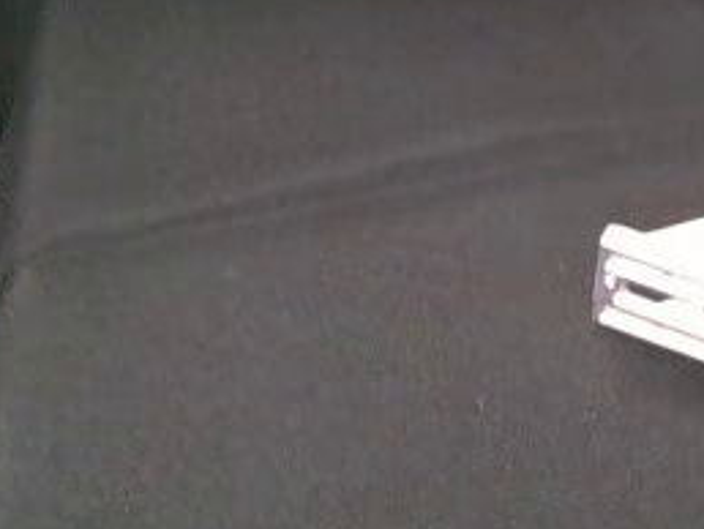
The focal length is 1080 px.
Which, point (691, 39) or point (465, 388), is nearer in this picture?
point (465, 388)

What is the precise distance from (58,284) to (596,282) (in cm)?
15.6

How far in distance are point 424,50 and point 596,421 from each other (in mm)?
163

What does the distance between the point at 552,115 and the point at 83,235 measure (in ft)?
0.50

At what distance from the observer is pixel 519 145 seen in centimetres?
34.5

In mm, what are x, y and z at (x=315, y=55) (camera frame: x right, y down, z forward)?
(-12, -75, 385)

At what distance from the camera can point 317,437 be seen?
28.2 cm

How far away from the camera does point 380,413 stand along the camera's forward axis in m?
0.28

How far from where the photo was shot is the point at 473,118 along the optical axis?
0.35 metres

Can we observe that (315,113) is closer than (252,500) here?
No

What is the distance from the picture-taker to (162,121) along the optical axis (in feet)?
1.21

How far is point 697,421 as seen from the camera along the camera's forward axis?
271 millimetres

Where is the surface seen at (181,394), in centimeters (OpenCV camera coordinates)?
(-4.4, 3.4, 29.6)

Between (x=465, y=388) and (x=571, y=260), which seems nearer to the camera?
(x=465, y=388)

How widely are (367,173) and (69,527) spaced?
13.7cm

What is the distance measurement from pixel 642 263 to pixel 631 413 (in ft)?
0.13

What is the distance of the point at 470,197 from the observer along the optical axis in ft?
1.09

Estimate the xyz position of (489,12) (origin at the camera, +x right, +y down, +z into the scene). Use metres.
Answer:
(0.052, -0.094, 0.393)

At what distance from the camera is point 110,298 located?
1.050 ft

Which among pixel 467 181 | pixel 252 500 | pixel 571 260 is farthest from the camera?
pixel 467 181

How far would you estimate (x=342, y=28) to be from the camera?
0.39 metres

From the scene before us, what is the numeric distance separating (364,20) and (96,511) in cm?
20.3

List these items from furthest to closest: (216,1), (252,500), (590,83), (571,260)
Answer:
(216,1) → (590,83) → (571,260) → (252,500)
